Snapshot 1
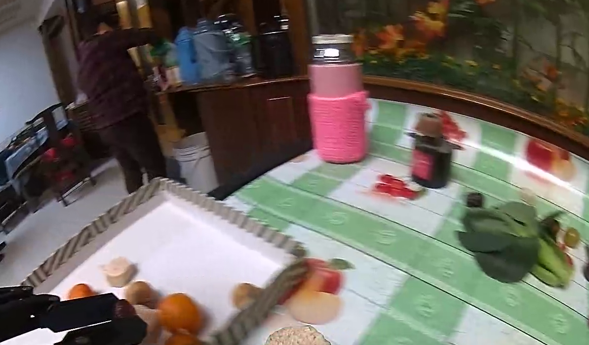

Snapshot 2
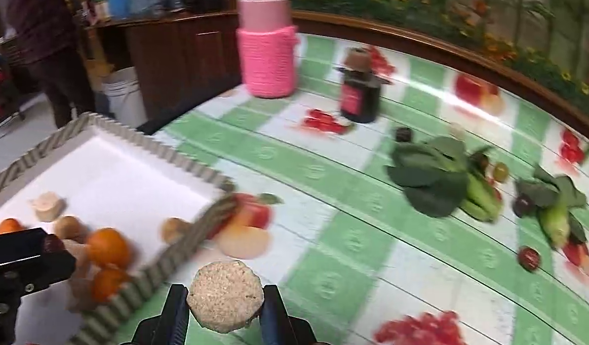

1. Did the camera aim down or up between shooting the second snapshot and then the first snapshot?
up
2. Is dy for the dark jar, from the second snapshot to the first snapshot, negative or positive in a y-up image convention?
negative
